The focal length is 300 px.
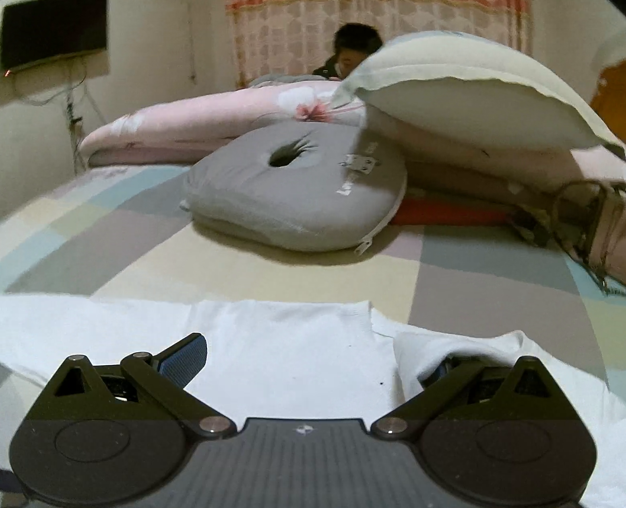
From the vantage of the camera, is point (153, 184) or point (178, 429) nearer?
point (178, 429)

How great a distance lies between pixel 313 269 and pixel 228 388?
170mm

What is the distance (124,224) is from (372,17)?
6.915 ft

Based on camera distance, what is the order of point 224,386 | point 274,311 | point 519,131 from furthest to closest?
point 519,131 > point 274,311 > point 224,386

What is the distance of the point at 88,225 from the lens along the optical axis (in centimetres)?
46.6

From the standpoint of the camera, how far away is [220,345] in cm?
24.1

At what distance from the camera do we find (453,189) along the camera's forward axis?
19.39 inches

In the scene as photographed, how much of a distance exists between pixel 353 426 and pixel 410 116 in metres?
0.41

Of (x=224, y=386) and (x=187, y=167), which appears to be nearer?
(x=224, y=386)

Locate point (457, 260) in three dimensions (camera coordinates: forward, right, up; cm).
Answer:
(34.6, 18.0, -0.6)

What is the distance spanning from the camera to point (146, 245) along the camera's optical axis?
38.8 centimetres

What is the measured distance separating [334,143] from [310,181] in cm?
11.7

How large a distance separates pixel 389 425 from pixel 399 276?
27.6cm

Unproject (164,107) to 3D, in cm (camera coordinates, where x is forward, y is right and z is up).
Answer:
(71.6, -42.4, 43.1)

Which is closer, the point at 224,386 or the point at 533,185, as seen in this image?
the point at 224,386

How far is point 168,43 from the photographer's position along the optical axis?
1.65 m

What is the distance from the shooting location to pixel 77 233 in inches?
17.50

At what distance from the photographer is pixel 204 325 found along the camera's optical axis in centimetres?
26.1

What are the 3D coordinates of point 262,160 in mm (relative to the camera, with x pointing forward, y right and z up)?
(423, -73, 139)

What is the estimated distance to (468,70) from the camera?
0.27m

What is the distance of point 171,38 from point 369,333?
2480 millimetres

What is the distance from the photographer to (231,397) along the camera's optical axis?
19.8 centimetres

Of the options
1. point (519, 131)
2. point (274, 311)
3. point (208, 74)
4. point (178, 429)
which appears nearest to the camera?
point (178, 429)
